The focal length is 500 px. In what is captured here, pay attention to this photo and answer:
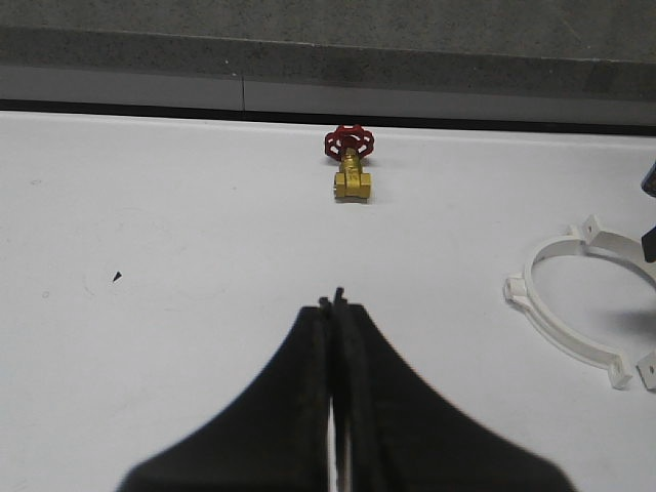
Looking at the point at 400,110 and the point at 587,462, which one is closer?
the point at 587,462

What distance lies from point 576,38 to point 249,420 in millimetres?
634

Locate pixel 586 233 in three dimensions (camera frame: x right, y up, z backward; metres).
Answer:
(0.235, -0.009, -0.462)

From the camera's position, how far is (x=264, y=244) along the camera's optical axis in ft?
1.459

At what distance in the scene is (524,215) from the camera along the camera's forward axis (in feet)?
1.634

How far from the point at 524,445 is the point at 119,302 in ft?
1.006

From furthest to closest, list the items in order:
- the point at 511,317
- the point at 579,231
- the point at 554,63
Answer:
the point at 554,63, the point at 579,231, the point at 511,317

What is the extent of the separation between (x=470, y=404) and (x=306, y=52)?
14.51 inches

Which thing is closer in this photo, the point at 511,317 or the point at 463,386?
the point at 463,386

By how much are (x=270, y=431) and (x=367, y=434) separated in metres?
0.014

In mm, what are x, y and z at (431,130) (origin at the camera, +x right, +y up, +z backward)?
(120, 109, -593)

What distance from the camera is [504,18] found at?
1.980ft

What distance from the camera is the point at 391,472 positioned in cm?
6.1

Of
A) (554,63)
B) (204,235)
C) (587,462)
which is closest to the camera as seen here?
(587,462)

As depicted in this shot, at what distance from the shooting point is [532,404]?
35.4 centimetres

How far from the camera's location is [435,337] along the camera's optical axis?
0.388m

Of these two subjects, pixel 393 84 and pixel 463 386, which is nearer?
pixel 463 386

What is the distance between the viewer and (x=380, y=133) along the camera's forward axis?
0.580m

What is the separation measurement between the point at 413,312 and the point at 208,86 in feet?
1.089

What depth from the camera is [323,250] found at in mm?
445

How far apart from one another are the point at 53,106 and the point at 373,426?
0.605 metres

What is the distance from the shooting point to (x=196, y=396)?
0.341 metres

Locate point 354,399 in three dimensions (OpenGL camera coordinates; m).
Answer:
(0.004, -0.029, -0.083)
